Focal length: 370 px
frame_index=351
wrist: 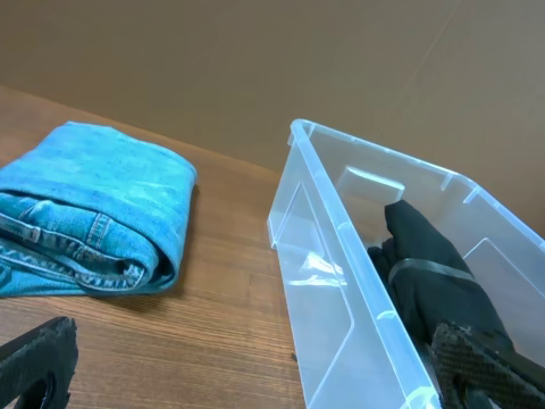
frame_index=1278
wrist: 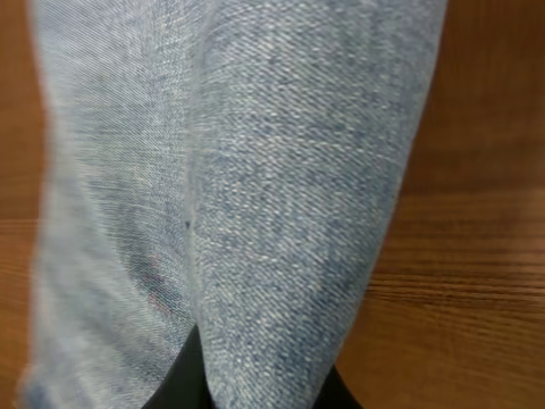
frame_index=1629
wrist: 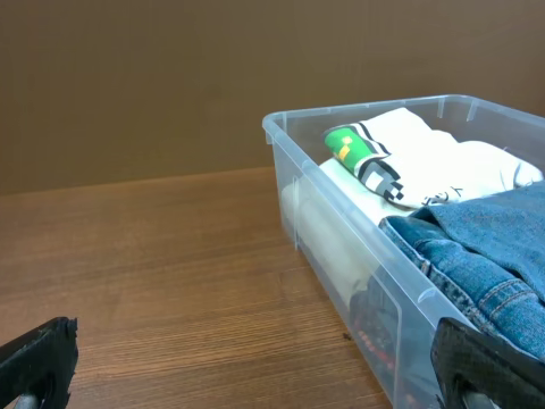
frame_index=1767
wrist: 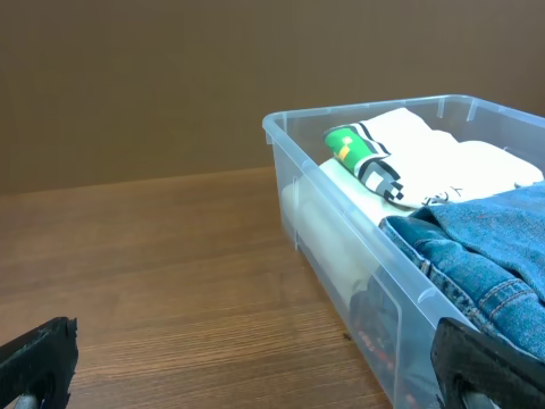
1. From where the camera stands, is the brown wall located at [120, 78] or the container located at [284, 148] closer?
the container
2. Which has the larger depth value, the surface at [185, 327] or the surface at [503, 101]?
the surface at [503, 101]
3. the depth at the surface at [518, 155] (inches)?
about 16.4 inches
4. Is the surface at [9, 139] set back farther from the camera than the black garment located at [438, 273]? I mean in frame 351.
yep
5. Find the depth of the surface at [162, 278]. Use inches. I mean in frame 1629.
about 15.1 inches
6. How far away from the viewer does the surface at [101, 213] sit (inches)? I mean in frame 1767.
about 20.0 inches
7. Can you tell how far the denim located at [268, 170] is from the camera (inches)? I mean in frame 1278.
about 2.7 inches
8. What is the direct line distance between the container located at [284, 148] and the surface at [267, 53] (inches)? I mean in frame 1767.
about 10.1 inches
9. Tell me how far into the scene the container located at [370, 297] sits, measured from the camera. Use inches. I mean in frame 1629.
about 9.6 inches
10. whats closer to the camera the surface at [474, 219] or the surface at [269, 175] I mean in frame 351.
the surface at [474, 219]
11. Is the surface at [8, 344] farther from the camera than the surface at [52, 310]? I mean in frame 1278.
yep
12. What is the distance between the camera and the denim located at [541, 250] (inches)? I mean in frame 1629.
about 8.7 inches
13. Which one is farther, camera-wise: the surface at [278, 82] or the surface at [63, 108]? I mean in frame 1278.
the surface at [63, 108]
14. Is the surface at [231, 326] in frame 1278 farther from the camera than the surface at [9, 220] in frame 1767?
nope
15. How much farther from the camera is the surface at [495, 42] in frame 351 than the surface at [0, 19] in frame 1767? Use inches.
3.6 inches
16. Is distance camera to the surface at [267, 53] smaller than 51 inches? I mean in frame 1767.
yep
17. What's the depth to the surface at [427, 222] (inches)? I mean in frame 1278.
about 4.6 inches
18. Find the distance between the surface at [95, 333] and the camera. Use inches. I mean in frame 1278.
about 7.9 inches
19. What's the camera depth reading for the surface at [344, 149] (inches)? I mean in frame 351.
about 18.3 inches
